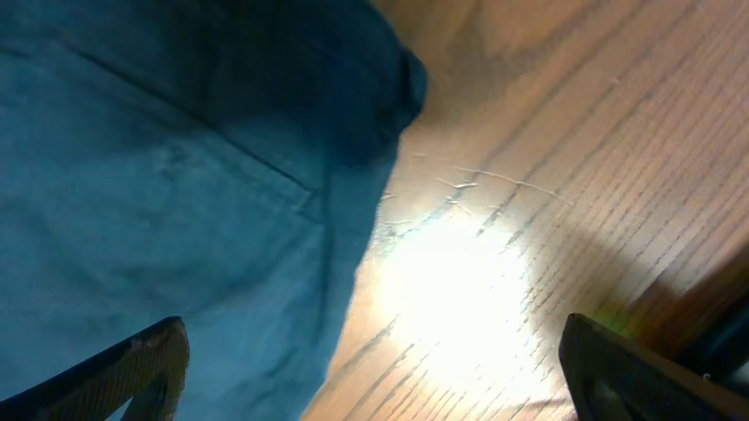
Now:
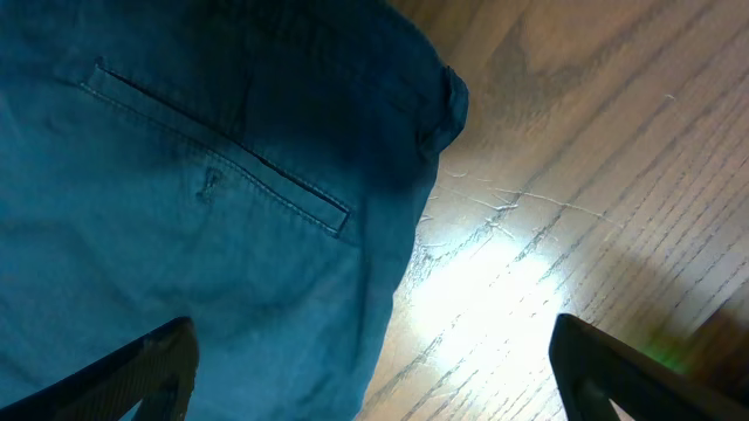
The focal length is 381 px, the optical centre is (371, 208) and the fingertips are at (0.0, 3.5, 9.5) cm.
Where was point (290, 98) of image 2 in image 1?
[254, 77]
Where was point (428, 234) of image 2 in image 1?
[392, 212]
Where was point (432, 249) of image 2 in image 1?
[395, 226]
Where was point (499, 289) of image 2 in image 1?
[459, 262]
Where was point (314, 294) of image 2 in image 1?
[278, 270]
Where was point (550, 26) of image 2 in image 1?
[507, 11]
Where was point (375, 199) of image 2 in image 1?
[338, 177]
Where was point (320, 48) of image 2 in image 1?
[283, 27]
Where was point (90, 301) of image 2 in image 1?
[52, 280]
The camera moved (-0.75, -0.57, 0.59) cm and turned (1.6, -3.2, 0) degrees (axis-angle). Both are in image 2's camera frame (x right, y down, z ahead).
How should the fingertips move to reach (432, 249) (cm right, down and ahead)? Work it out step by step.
Match in image 1: (395, 226)
Lens distortion: small, but the point shifts too little to triangulate reliably
Estimated depth ≈ 19.3 cm
Right of the camera = (x − centre x) × depth ÷ focal length = (432 − 371) × 19.3 ÷ 381 = 3.1 cm
Down from the camera = (y − centre y) × depth ÷ focal length = (249 − 208) × 19.3 ÷ 381 = 2.1 cm
Offset = (right, down, depth) − fingertips = (3.1, 2.1, 19.3) − (0.0, 3.5, 9.5) = (3.1, -1.4, 9.8) cm
If I closed now, would that point be between the fingertips? no
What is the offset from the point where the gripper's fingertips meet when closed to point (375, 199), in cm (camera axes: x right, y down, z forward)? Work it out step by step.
Match in image 1: (338, 177)
Lens distortion: small
Corrected for the turn = (338, 177) rotated by (-1.6, 3.2, 0) degrees = (359, 188)
Parallax in x = 359 − 375 = -16 px
Pixels from centre = 359 − 371 = -12 px
Depth = (focal length × move right − pixels from centre × move ahead) ÷ parallax = (381 × (-0.75) − (-12) × 0.59) ÷ (-16) = (-285.75 − (-7.08)) ÷ (-16) = -278.67 ÷ (-16) = 17.4 cm
Right of the camera = (x − centre x) × depth ÷ focal length = (375 − 371) × 17.4 ÷ 381 = 0.2 cm
Down from the camera = (y − centre y) × depth ÷ focal length = (199 − 208) × 17.4 ÷ 381 = -0.4 cm
Offset = (right, down, depth) − fingertips = (0.2, -0.4, 17.4) − (0.0, 3.5, 9.5) = (0.2, -3.9, 7.9) cm
If I closed now, would that point be between the fingertips? no
